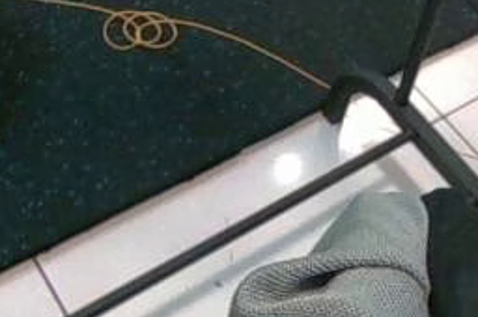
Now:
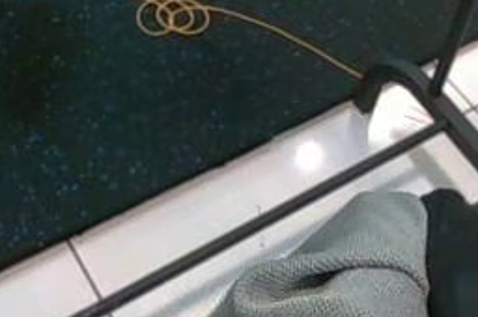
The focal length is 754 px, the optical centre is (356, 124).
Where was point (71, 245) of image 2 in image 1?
[37, 262]
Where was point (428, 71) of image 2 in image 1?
[395, 81]
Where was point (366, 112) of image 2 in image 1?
[335, 123]
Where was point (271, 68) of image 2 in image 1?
[239, 80]
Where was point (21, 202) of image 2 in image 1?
out of view
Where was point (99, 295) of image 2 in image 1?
[66, 311]
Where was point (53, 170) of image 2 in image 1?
[18, 187]
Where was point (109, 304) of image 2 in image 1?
out of view
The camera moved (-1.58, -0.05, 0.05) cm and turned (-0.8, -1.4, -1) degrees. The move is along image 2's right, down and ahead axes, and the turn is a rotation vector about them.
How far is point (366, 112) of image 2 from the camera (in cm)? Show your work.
Same point in image 1: (335, 123)
Lens distortion: small
Corrected for the turn = (335, 123) rotated by (0.8, 1.4, 1) degrees = (354, 112)
Parallax in x = 354 - 366 = -12 px
Pixels from centre = 354 - 356 = -2 px
Depth = (focal length × move right - pixels from centre × move ahead) / parallax = (754 × (-1.58) - (-2) × 0.05) / (-12) = (-1191.32 - (-0.1)) / (-12) = -1191.22 / (-12) = 99.3 cm
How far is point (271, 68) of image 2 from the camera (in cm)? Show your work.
Same point in image 1: (239, 80)
Lens distortion: small
Corrected for the turn = (239, 80) rotated by (0.8, 1.4, 1) degrees = (259, 68)
Parallax in x = 259 - 271 = -12 px
Pixels from centre = 259 - 356 = -97 px
Depth = (focal length × move right - pixels from centre × move ahead) / parallax = (754 × (-1.58) - (-97) × 0.05) / (-12) = (-1191.32 - (-4.85)) / (-12) = -1186.47 / (-12) = 98.9 cm
